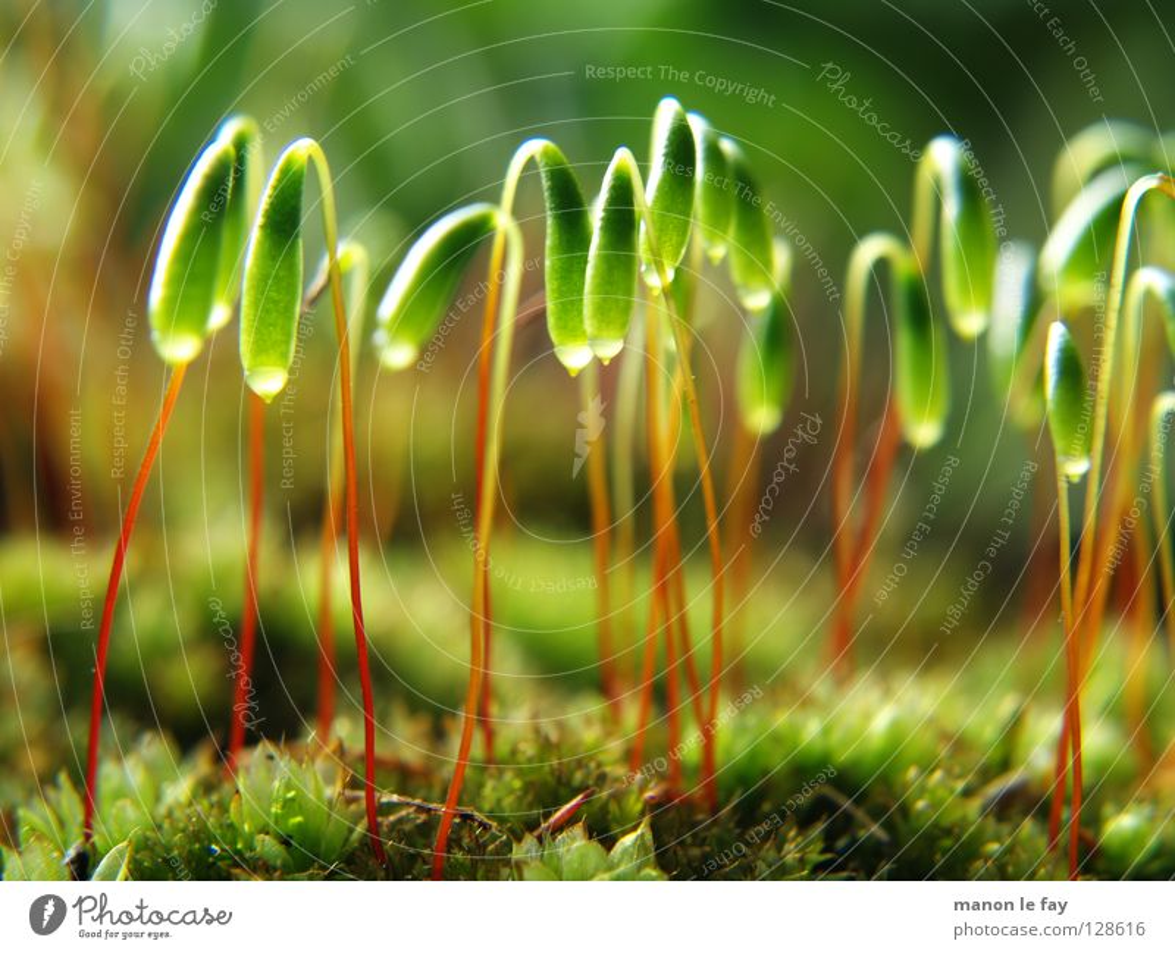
Q1. Work out how far the slender stem near <351, 501> is from the camera's viewpoint.
[a] 0.9 inches [b] 0.2 inches [c] 0.4 inches [d] 0.1 inches
A1. a

Q2. How long does the slender stem near <351, 501> measure from end to end?
[a] 0.4 inches [b] 1.7 inches [c] 0.8 inches
A2. a

